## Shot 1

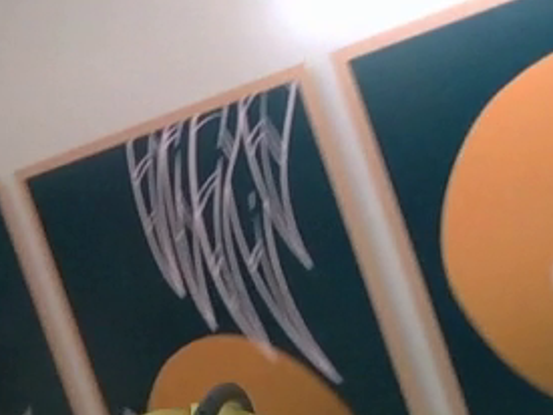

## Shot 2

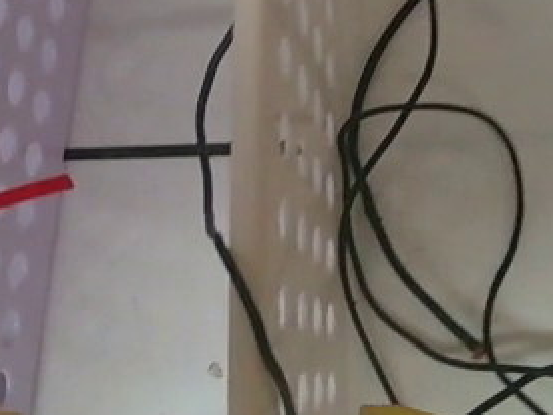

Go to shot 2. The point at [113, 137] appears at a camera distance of 0.224 metres.
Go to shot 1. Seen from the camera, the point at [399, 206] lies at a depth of 0.605 metres.
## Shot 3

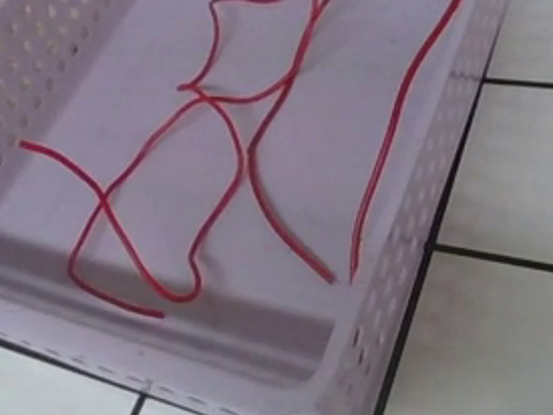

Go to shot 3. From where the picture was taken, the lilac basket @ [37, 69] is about 0.441 metres away.
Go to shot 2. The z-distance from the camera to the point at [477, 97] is 0.206 metres.
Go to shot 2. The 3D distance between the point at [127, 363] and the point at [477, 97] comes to 0.113 metres.
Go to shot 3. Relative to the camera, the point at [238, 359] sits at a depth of 0.350 metres.
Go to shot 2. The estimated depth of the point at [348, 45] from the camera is 0.211 metres.
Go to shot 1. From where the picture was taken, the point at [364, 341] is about 0.645 metres away.
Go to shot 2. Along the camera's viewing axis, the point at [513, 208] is 0.199 metres out.
